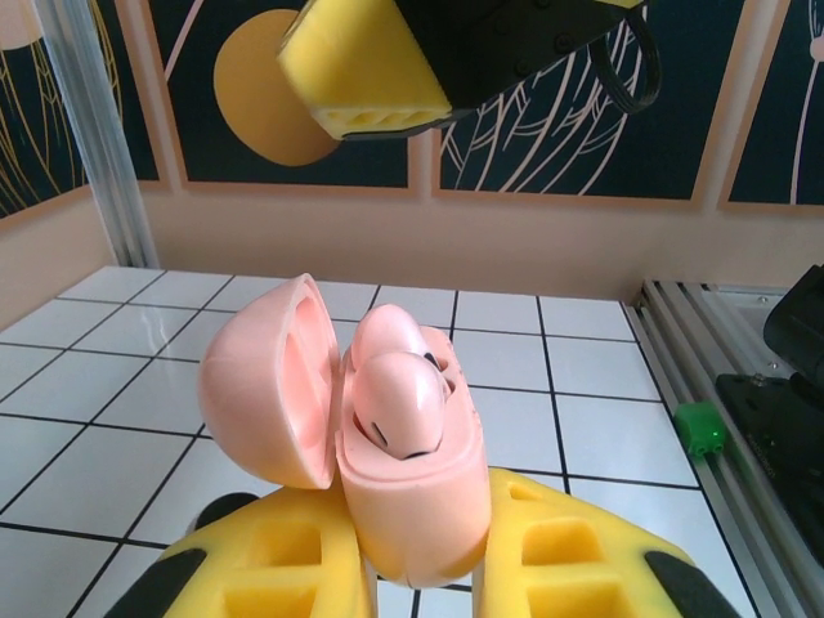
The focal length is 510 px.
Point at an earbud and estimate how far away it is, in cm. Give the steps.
Pixel: (399, 389)
Edge pixels: (400, 352), (400, 458)
Size in pixels = 458 - 352 = 106 px
Real size ≈ 1.4 cm
Depth = focal length · real size / size in pixels = 510 · 1.4 / 106 = 6.7 cm
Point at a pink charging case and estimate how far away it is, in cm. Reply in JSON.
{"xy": [276, 380], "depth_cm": 6.4}
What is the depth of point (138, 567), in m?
0.323
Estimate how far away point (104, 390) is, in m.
0.475
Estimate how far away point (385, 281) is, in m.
0.729
